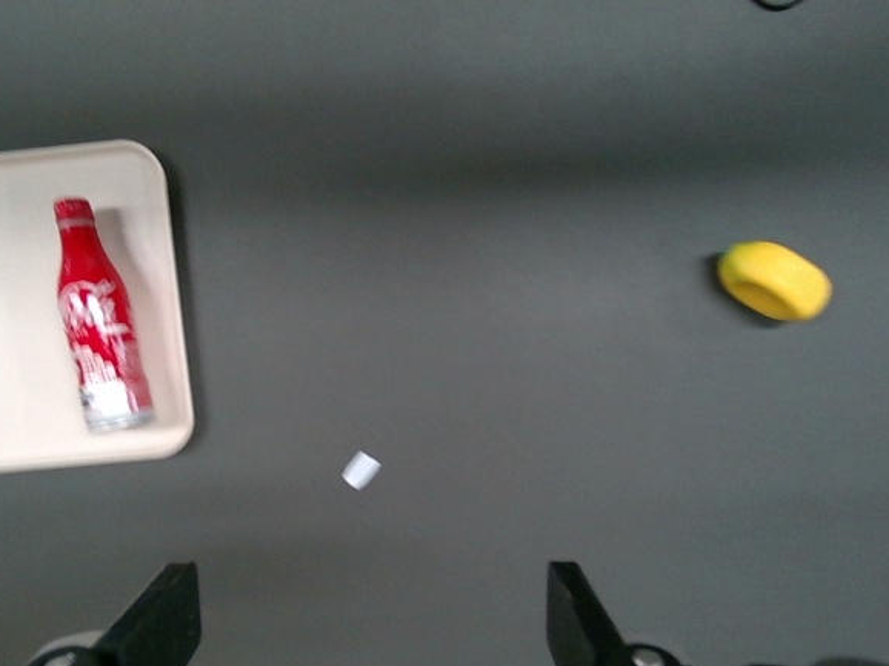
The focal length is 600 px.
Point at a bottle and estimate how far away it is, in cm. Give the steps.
Pixel: (94, 306)
Endpoints: (69, 198), (122, 427)
Size in pixels = sqrt((122 - 69)**2 + (427 - 198)**2) = 235 px
Actual size ~ 18.7 cm
Depth = focal length * actual size / size in pixels = 600 * 18.7 / 235 = 47.7 cm
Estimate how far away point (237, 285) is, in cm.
51.2
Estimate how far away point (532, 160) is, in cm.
50.4
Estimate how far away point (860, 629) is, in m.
0.52
